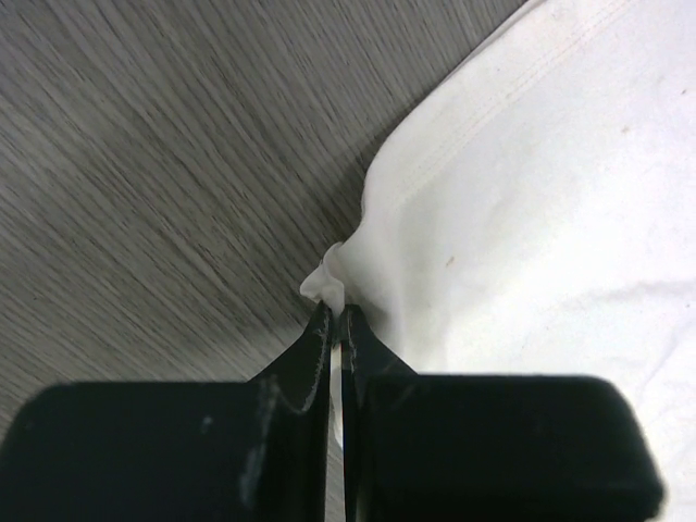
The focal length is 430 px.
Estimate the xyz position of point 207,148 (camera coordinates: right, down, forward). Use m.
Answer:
(-0.041, -0.033, 0.123)

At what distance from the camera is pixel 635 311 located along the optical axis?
7.88 inches

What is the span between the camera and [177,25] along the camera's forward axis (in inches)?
4.38

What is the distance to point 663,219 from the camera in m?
0.187

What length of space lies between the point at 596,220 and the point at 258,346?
14.4cm

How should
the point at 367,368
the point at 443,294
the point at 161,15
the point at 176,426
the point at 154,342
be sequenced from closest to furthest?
the point at 176,426, the point at 367,368, the point at 161,15, the point at 154,342, the point at 443,294

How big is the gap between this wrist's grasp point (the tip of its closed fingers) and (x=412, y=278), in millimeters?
31

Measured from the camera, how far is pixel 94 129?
0.113 m

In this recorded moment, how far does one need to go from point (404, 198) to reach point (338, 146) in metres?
0.029

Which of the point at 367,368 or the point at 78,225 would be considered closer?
the point at 367,368

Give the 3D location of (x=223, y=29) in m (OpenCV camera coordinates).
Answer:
(-0.034, -0.063, 0.115)

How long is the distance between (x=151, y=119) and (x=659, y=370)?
25.8cm

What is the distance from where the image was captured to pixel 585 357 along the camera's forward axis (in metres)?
0.200

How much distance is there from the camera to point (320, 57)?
0.408ft

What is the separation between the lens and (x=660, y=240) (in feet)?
0.625

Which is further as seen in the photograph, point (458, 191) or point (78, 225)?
point (458, 191)

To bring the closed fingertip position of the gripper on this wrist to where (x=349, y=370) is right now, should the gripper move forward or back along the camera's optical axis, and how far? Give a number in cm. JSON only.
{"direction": "back", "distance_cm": 5.9}

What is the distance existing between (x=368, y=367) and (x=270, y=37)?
0.093 metres

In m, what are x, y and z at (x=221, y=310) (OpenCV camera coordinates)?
(-0.042, 0.015, 0.139)

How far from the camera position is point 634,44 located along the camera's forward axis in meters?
0.154

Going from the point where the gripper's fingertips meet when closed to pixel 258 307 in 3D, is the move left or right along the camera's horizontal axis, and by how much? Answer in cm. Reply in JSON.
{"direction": "left", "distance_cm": 2.7}

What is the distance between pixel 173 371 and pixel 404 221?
0.305ft

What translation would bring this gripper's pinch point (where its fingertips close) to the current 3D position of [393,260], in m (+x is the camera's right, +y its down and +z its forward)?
(0.019, -0.019, 0.002)

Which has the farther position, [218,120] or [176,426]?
[218,120]

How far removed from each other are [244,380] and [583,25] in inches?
6.72

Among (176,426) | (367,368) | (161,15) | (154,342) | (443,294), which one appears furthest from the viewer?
(443,294)

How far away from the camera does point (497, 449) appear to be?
1.22 inches
